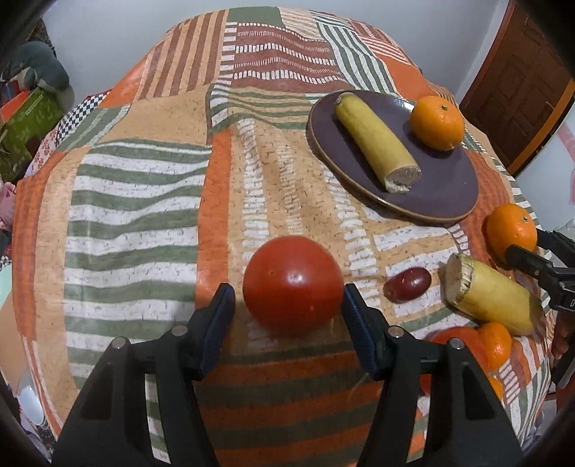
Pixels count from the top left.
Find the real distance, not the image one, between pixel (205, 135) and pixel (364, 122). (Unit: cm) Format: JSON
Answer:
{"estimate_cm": 15.1}
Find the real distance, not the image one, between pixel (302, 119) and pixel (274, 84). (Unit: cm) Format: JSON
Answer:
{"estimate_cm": 9.7}
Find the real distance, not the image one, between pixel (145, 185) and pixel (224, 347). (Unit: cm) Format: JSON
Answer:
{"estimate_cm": 13.4}
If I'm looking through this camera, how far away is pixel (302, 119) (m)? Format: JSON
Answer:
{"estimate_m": 0.206}
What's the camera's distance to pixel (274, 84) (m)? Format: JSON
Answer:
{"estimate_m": 0.247}
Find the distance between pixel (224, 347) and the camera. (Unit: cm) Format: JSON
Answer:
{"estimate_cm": 10.1}
